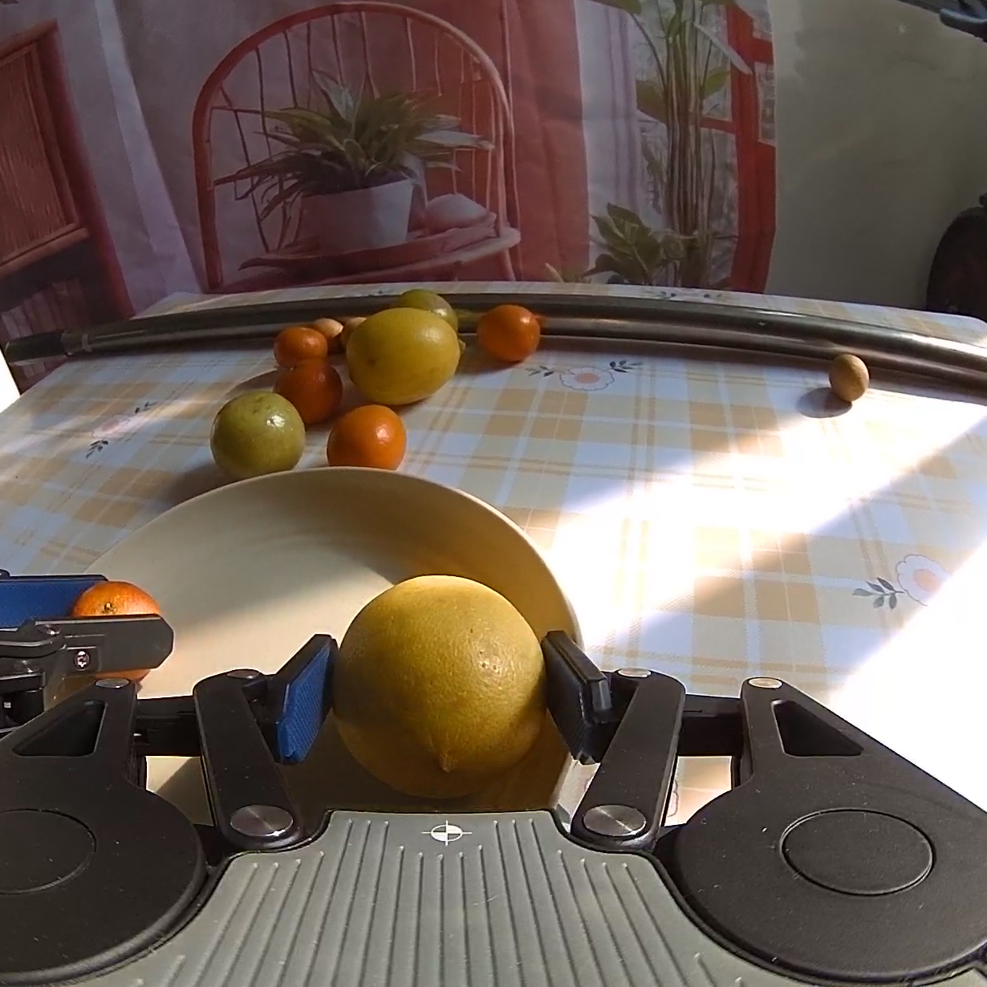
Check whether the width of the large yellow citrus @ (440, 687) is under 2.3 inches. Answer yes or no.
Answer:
yes
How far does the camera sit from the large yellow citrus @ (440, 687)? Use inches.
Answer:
4.2 inches
